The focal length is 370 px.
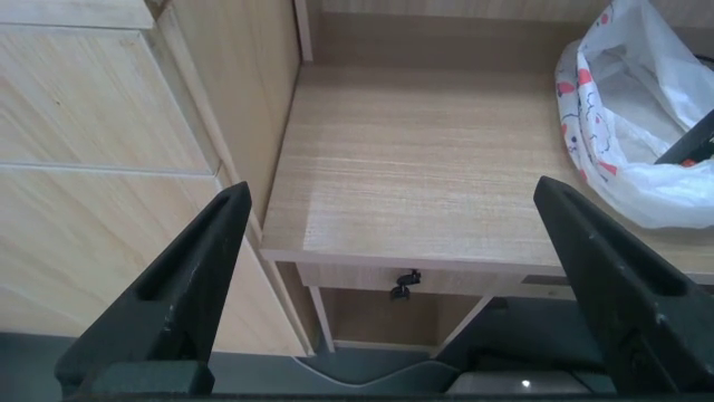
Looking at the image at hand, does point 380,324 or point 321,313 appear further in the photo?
point 380,324

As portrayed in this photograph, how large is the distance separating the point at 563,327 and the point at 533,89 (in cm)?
78.1

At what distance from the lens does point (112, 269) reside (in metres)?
0.494

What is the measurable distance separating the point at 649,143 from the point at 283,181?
47.4 cm

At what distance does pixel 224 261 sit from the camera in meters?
0.106

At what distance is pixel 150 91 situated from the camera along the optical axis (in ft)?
0.753

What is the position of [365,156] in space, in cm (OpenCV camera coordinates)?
(1.0, -6.4, 45.9)

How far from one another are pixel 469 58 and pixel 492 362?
0.787 meters

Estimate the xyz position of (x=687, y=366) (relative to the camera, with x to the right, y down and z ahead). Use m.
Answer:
(0.061, 0.029, 0.068)

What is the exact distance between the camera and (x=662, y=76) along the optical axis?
49.7cm

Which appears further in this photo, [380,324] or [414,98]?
[380,324]

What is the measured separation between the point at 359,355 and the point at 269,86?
0.790m

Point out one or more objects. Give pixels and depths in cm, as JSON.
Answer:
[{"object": "bag", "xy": [636, 112], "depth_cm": 51.3}]

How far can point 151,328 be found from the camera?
2.88 inches

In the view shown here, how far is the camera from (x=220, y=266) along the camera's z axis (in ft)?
0.337

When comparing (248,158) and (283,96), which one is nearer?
(248,158)

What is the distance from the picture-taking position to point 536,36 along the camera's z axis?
2.040 feet

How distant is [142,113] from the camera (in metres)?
0.247
